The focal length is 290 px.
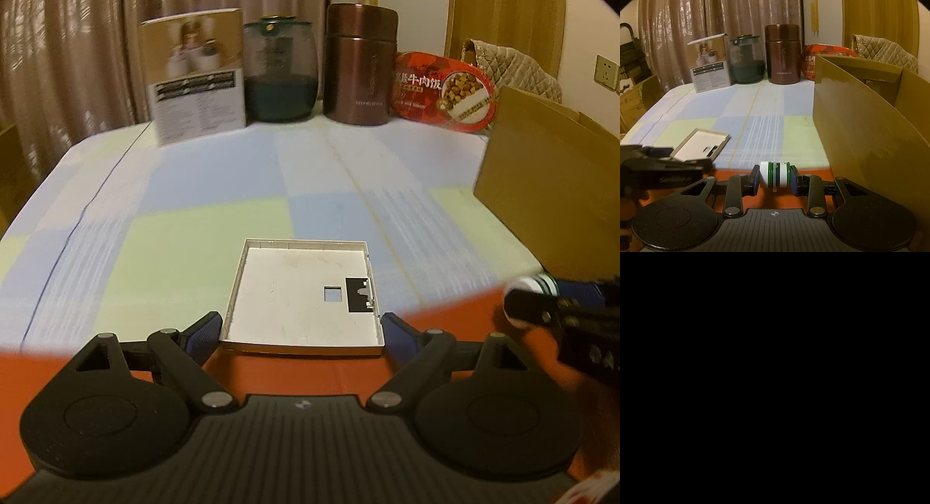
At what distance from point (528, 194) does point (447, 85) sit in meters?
0.303

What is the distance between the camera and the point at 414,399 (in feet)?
0.200

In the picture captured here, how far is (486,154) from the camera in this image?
24.1 centimetres

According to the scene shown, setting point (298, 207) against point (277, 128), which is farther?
point (277, 128)

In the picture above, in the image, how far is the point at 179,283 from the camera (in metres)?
0.184

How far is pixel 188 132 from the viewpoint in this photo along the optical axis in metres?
0.356

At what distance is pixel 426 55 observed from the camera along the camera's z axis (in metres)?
0.382

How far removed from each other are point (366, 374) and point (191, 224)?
0.177 meters

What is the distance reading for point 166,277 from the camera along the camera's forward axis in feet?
0.614

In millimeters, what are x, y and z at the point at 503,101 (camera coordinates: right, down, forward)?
(186, -135, 196)

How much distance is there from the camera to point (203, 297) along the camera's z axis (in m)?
0.176

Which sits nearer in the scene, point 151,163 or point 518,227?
point 518,227

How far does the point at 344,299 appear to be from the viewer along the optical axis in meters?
0.168

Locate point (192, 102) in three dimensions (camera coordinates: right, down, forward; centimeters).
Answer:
(-14.7, -19.2, 33.3)

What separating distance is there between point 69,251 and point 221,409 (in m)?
0.244

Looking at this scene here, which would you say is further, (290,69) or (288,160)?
(290,69)

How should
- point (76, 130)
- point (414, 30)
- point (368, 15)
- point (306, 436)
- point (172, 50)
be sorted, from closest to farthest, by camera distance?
point (306, 436), point (172, 50), point (368, 15), point (414, 30), point (76, 130)

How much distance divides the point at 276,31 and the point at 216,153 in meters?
0.190

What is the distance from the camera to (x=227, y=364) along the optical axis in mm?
145

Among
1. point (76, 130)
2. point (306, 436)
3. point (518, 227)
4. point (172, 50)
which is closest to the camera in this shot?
point (306, 436)

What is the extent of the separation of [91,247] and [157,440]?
0.230 metres

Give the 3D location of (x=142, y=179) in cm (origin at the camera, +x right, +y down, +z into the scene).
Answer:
(-18.3, -7.8, 28.8)

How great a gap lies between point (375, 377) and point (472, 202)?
219 mm
